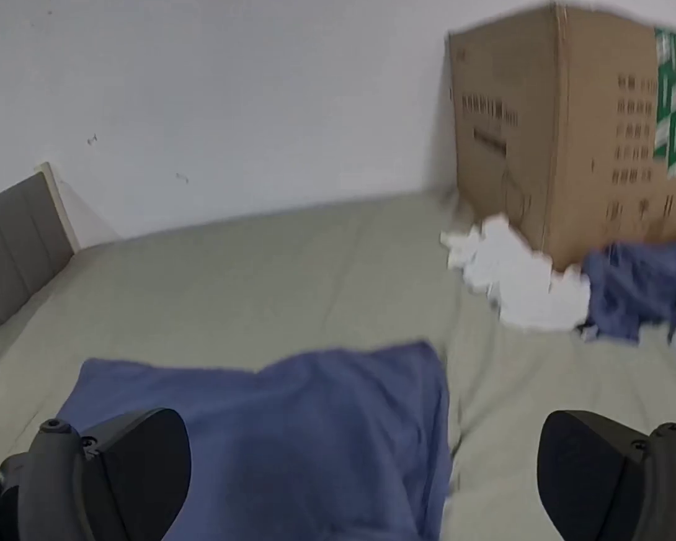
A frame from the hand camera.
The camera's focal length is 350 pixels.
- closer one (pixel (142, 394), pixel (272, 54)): Pixel (142, 394).
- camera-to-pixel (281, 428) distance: 42 centimetres.
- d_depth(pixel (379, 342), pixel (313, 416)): 12 centimetres.
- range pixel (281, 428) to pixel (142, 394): 25 centimetres.
